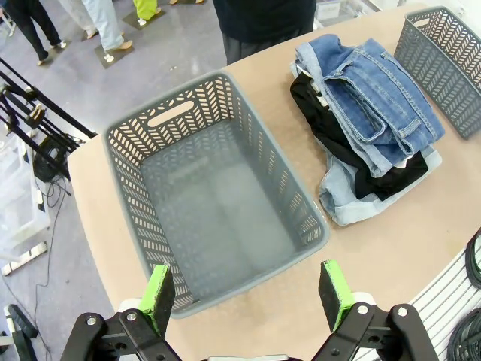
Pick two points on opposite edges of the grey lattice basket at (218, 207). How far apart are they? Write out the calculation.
Actual size ≈ 22.2 cm
Edge pixels: (131, 236), (279, 150)
Size in pixels = √((279 - 131)² + (236 - 150)²) = 171 px
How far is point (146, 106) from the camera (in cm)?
39.5
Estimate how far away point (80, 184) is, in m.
0.50
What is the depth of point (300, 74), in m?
0.45
